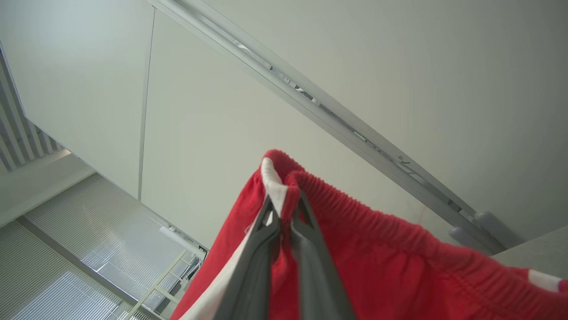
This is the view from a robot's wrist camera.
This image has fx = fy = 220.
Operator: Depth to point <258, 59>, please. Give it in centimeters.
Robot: around 52.3 centimeters
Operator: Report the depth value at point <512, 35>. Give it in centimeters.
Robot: around 34.4 centimeters
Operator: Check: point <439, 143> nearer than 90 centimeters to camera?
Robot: yep
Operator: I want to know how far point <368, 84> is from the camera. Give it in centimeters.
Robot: around 48.4 centimeters
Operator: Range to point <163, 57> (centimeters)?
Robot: around 62.9 centimeters
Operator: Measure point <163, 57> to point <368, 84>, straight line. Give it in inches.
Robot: around 22.7 inches
